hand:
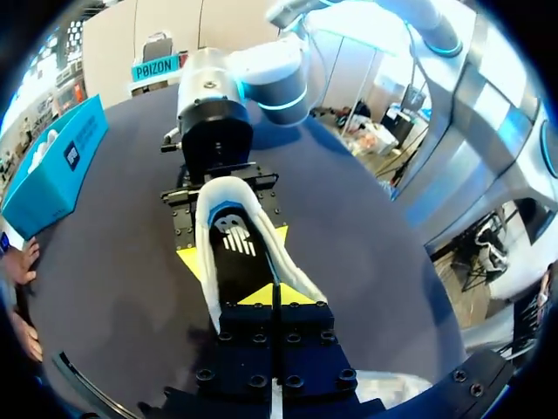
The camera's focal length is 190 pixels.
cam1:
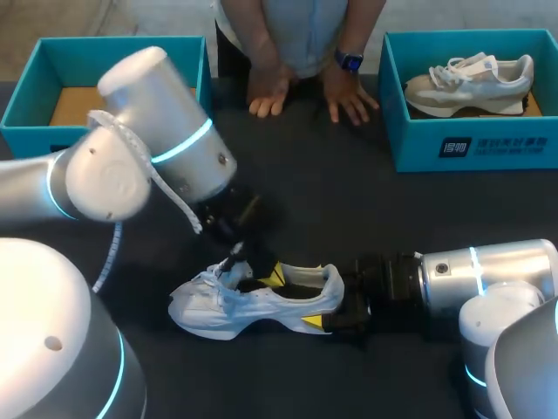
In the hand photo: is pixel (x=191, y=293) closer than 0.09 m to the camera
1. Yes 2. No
2
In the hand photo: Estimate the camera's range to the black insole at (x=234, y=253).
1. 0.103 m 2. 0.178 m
2
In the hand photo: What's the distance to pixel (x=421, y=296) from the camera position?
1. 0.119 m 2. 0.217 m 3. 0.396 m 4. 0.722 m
2
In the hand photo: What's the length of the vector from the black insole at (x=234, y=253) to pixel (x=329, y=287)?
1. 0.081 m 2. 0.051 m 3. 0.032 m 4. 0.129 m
4
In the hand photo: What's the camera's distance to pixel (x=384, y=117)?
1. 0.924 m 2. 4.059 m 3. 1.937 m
3
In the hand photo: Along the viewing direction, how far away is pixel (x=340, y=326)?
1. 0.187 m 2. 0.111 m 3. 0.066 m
1
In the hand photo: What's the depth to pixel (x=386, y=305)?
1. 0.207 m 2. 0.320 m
1
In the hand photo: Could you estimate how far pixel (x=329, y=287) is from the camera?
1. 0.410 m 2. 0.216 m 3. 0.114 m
2
